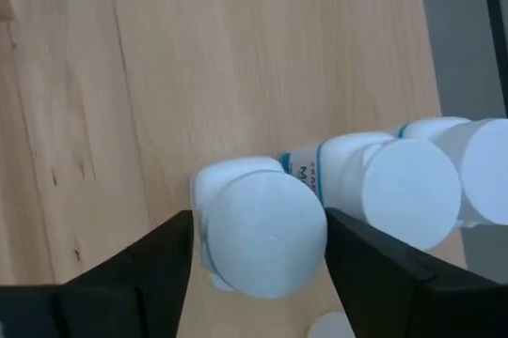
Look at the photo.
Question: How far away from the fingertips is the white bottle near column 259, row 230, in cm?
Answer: Around 1.9 centimeters, I'd say.

